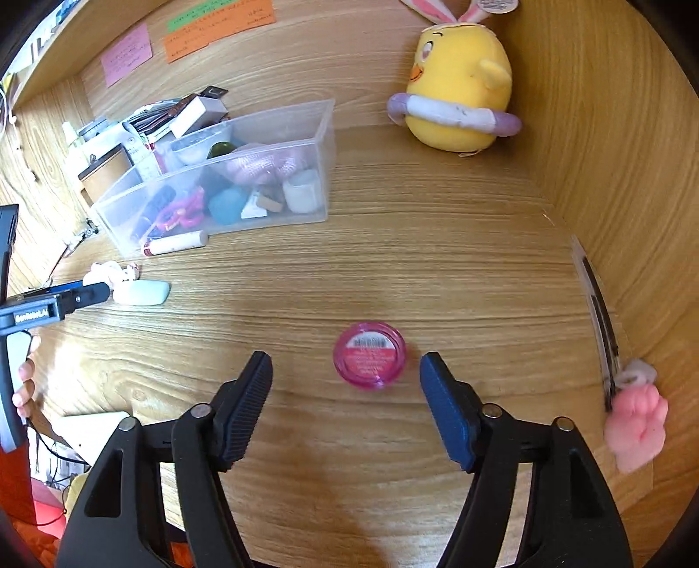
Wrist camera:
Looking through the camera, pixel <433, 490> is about 8.8 centimeters away.
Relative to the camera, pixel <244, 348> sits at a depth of 14.7 centimeters.
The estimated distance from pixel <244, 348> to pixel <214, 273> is 7.9 centimeters.
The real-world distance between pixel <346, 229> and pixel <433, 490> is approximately 18.0 centimeters.
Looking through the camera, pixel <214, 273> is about 19.3 centimeters away.
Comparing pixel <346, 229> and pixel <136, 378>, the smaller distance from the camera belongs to pixel <136, 378>.
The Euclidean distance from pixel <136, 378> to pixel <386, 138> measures 38.8 centimeters.
